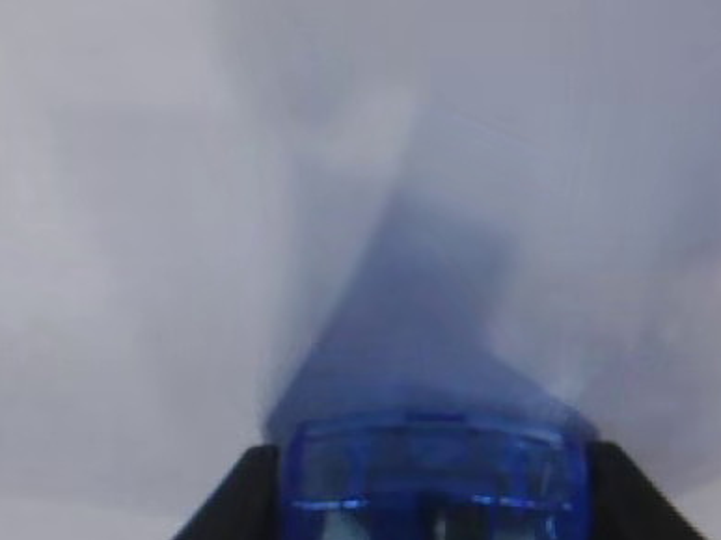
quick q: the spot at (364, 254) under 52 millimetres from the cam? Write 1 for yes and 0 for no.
0
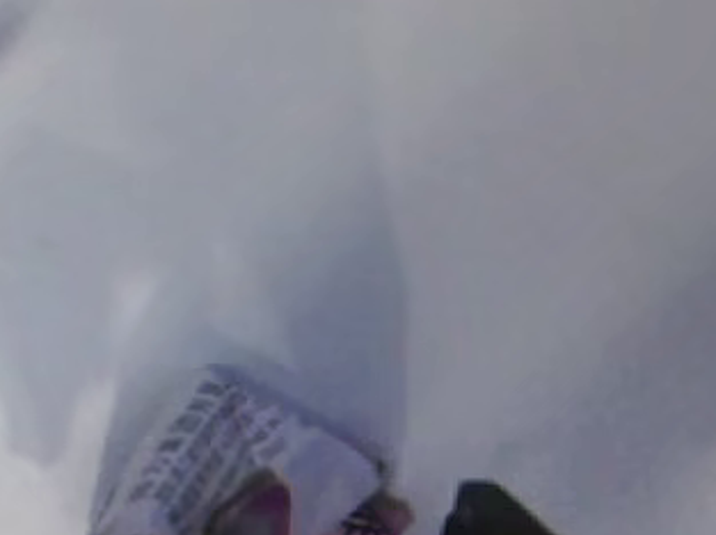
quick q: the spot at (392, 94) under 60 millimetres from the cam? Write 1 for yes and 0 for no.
0
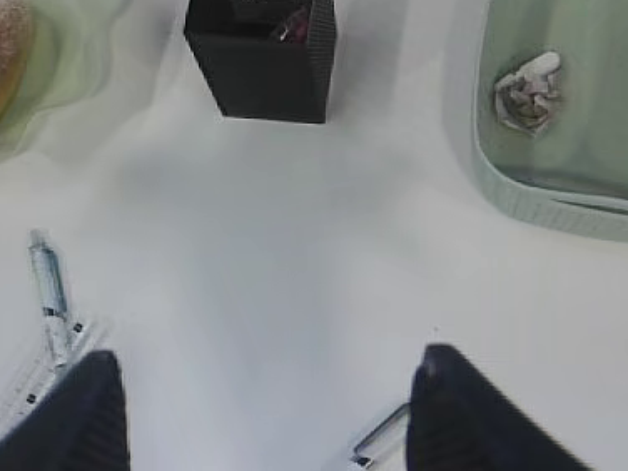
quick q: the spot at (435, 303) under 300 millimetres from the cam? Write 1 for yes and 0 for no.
0
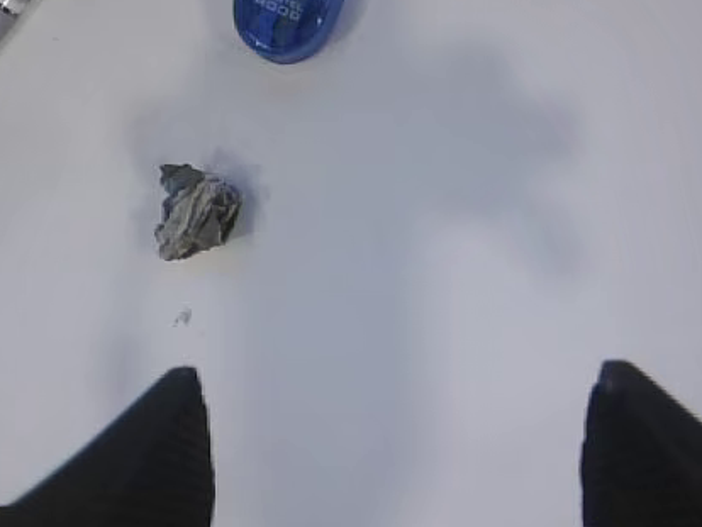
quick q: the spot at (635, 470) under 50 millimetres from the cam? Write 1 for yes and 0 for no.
0
